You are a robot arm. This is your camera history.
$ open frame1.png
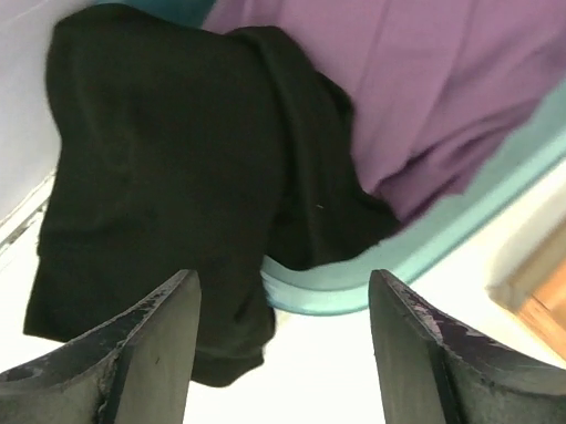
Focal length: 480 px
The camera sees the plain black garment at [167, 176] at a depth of 0.280m.
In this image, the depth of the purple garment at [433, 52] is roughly 0.289m.
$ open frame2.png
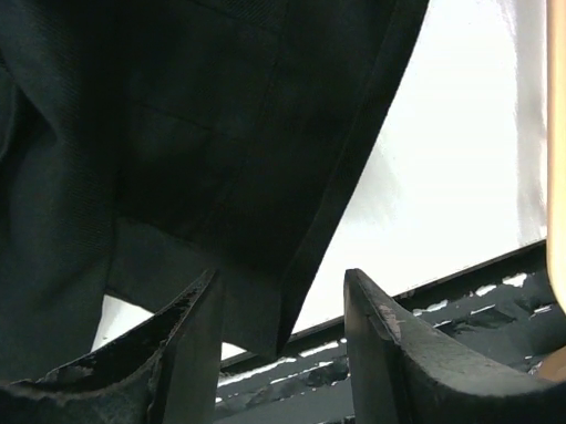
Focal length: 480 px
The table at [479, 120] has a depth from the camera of 0.177m.
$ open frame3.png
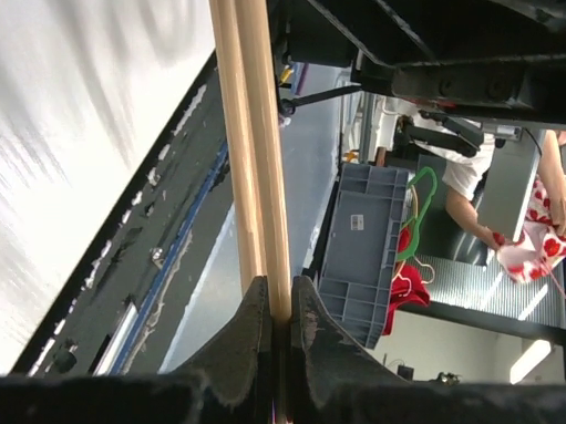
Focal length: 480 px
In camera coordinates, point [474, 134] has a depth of 1.388m.
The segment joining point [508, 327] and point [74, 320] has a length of 4.087m.
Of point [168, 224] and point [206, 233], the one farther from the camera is point [206, 233].
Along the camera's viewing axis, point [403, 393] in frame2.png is 0.071m out.
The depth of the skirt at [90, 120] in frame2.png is 0.148m.
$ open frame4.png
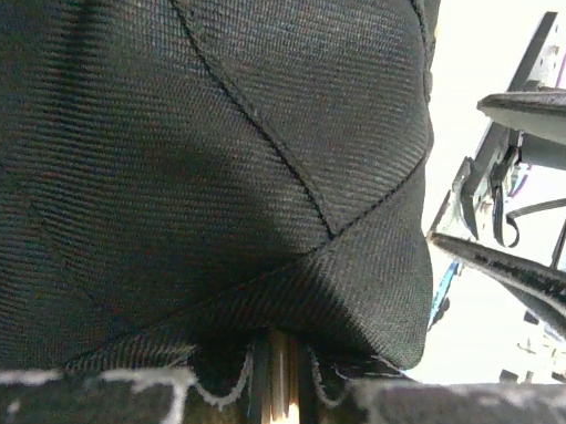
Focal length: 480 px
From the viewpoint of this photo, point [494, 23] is 0.307m away.
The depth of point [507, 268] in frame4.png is 0.142m.
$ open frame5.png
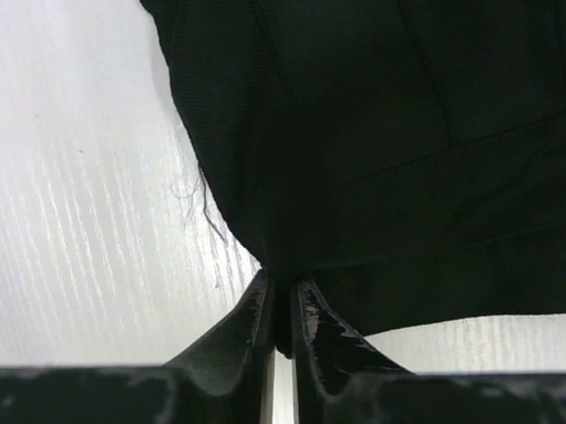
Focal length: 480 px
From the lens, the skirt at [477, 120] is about 0.147m away.
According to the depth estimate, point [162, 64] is 0.158m from the camera.
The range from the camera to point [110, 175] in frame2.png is 0.171m.
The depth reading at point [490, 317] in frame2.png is 0.199m.
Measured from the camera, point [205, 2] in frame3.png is 0.284m away.
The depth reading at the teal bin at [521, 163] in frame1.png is 0.270m.
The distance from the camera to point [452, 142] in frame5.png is 0.149m.
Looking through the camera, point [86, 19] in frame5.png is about 0.158m away.
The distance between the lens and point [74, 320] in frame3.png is 0.213m.
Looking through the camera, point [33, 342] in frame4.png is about 0.082m away.
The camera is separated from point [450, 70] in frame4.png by 0.266m.
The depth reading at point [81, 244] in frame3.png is 0.209m.
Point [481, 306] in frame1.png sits 0.350m from the camera.
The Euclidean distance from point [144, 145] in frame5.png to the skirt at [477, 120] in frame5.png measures 0.109m.
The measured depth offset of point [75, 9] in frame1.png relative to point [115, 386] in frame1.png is 0.210m.
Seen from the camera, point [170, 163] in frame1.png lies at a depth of 0.279m.
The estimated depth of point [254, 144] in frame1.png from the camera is 0.280m.
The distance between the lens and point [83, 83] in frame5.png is 0.162m.
